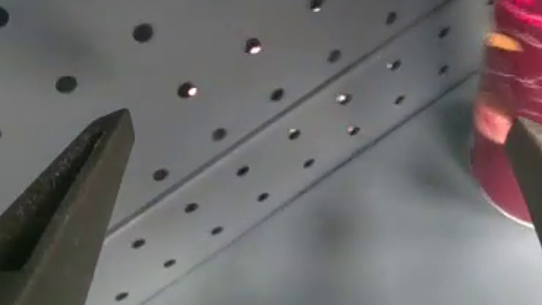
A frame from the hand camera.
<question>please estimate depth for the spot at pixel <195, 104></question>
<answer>15.7cm</answer>
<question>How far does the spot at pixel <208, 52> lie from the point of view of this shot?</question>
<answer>14.6cm</answer>
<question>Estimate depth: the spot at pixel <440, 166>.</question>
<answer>21.3cm</answer>
